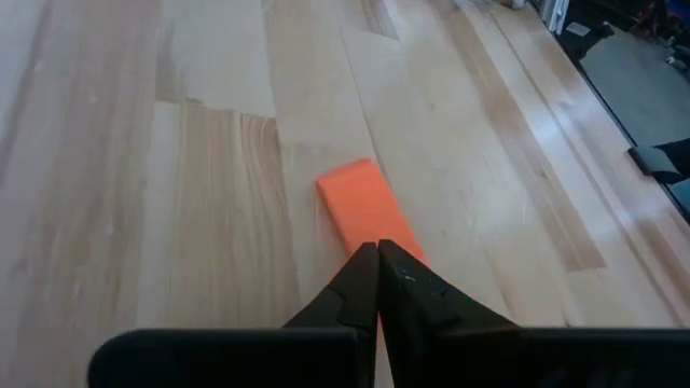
Query: Please report the distance between the lens and point <648, 372>. Measure in millimeters. A rough figure will do.
Result: 36mm
Query: Give an estimate of the distance between point <300, 320> and point <226, 205>. Measure in millimeters. A rough figure will do.
Result: 83mm
Query: please estimate depth for point <107, 257>
Measure in millimeters. A rough figure will do.
Result: 109mm
Query: Can you tell how far point <226, 205> is from the camera? Measure in millimeters. A rough figure will do.
Result: 132mm
Query: What's the distance from my viewpoint to point <446, 312>? Measure in millimeters. A rough figure will do.
Result: 63mm
Query: Estimate how far from the lens point <391, 320> is. Measure in millimeters. A rough figure will do.
Result: 84mm
